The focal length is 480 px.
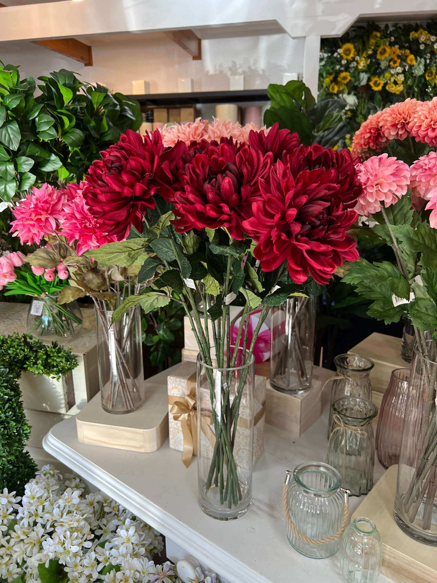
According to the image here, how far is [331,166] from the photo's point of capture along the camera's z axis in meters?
0.50

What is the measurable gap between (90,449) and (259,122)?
7.31 ft

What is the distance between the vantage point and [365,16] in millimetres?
1888

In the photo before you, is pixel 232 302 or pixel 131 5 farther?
pixel 131 5

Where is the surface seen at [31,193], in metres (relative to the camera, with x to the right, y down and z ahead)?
(-0.38, -0.20, 0.98)

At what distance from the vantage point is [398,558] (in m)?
0.61

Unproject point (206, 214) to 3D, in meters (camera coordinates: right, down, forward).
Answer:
(-0.01, -0.07, 0.44)

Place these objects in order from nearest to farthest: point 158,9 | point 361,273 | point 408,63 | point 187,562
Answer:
1. point 361,273
2. point 187,562
3. point 158,9
4. point 408,63

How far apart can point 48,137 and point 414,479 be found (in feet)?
2.77

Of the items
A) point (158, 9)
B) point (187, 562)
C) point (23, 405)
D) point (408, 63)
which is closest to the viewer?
point (187, 562)

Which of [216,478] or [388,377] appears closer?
[216,478]

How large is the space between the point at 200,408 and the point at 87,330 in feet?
2.03

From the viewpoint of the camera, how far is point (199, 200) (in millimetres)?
445

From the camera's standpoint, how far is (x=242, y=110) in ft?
9.27

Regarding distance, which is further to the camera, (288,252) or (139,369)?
(139,369)

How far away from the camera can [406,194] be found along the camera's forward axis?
0.61 m

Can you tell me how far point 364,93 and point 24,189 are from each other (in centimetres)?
228

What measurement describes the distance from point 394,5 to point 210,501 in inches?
76.3

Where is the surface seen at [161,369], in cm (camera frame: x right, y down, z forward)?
(-16, 23, 137)

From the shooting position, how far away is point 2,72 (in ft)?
2.89

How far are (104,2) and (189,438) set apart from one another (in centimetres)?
212

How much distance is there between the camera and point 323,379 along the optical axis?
100cm

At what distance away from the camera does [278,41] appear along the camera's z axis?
2734mm
